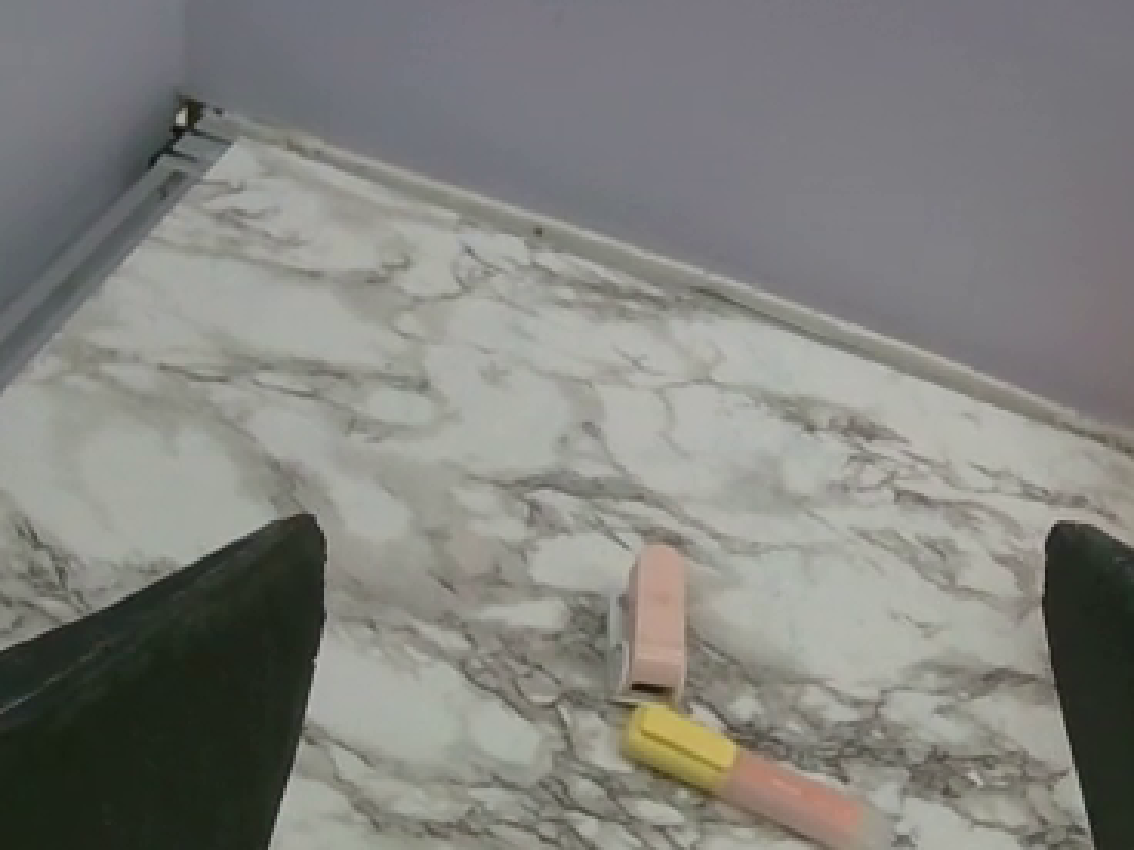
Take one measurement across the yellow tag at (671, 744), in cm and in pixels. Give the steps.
Actual size ≈ 4.5 cm
Edges: (627, 722), (726, 771)
Size in pixels = √((726 - 627)² + (771 - 722)²) = 110 px
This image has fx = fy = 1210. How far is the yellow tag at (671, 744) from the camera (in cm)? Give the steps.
Depth = focal length × actual size / size in pixels = 1210 × 4.5 / 110 = 49.5 cm
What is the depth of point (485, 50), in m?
0.723
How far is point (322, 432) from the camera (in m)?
0.565
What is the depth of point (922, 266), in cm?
78.8
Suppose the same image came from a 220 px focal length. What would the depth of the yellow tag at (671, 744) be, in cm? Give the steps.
Depth = focal length × actual size / size in pixels = 220 × 4.5 / 110 = 9.0 cm
